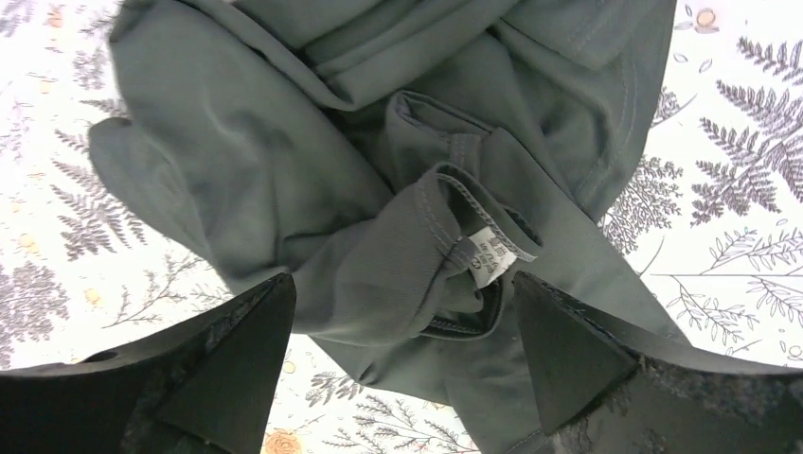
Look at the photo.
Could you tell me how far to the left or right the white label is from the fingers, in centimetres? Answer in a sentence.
It's 4.1cm right.

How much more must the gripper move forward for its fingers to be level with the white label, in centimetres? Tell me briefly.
Close to 2.7cm.

